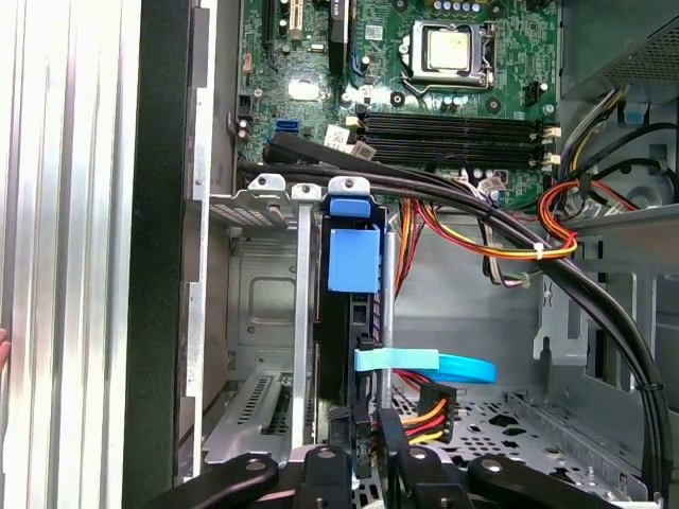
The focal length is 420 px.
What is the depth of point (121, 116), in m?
0.328
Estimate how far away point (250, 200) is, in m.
0.195
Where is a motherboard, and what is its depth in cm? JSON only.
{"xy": [428, 80], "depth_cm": 31.6}
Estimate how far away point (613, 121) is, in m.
0.334
